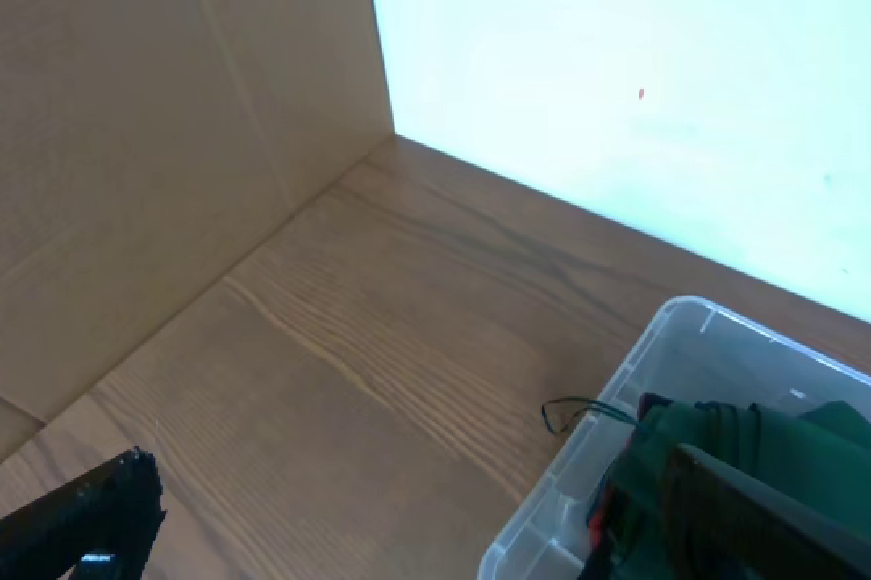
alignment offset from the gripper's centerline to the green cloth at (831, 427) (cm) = right: 27, down: 15
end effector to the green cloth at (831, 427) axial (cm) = 19
